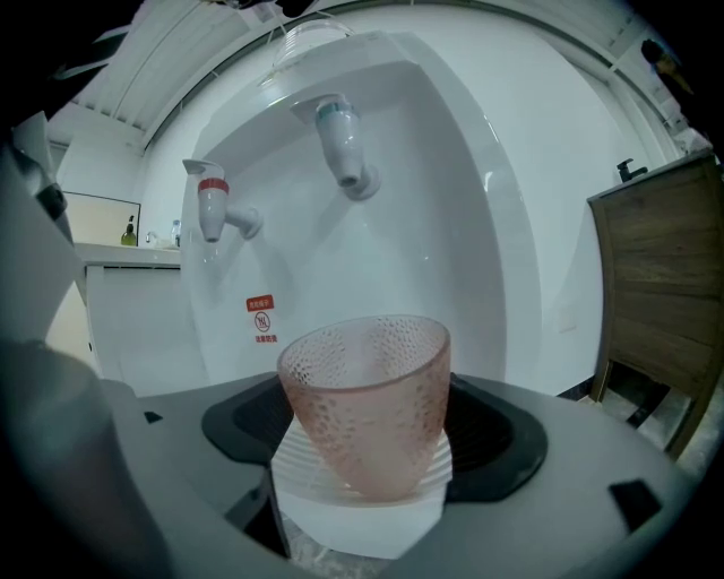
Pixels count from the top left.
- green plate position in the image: not in view
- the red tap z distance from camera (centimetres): 9.6
